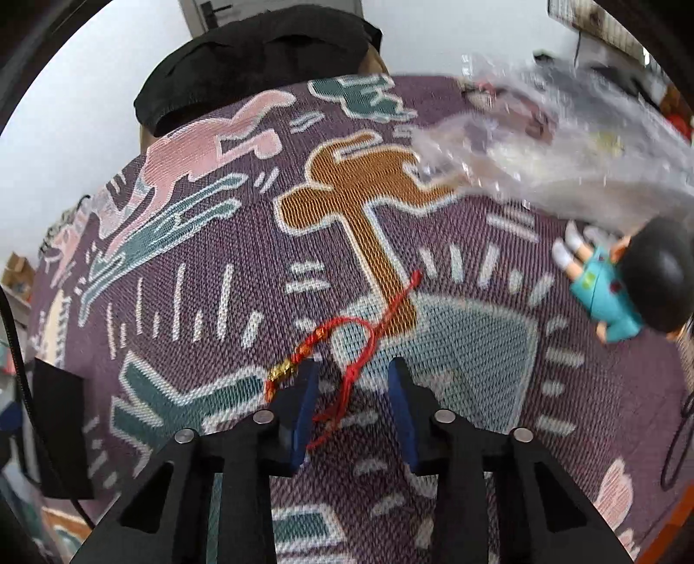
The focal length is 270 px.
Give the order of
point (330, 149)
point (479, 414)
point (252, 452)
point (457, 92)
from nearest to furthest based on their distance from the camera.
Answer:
1. point (252, 452)
2. point (479, 414)
3. point (330, 149)
4. point (457, 92)

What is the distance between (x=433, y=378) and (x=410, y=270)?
0.199 feet

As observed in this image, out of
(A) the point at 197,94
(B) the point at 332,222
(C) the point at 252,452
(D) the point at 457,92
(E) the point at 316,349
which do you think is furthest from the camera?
(A) the point at 197,94

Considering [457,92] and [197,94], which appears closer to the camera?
[457,92]

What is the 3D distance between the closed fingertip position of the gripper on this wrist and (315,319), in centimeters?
3.5

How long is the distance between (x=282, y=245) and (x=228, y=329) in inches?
2.48

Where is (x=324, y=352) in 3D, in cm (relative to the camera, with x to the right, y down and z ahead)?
(-1.3, 2.7, 13.3)

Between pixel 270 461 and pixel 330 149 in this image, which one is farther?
pixel 330 149

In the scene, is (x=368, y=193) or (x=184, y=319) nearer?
(x=184, y=319)

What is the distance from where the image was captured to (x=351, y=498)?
9.9cm

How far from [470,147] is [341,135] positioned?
0.121 m

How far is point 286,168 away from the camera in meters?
0.203

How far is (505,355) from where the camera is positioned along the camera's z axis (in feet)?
0.393

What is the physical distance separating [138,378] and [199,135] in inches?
10.45

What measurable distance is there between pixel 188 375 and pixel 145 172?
0.277 meters

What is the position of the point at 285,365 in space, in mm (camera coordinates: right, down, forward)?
(-33, 33, 127)

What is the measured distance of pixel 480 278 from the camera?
141mm

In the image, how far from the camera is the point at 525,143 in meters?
0.146

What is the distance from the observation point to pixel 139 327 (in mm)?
152

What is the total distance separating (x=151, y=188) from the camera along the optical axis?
0.773ft

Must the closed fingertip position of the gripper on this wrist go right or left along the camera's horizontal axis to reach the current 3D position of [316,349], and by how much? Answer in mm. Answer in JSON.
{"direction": "left", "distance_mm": 19}

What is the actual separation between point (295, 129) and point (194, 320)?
21.3 centimetres

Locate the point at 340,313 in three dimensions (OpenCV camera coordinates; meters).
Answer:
(-0.005, 0.008, 0.140)

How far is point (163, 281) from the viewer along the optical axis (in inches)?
6.58

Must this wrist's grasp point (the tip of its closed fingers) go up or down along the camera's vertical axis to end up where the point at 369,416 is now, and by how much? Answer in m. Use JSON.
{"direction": "down", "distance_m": 0.018}

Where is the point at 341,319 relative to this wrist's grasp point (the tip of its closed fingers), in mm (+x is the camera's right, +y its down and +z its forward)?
(-6, -25, 10)

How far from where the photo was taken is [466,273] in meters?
0.143
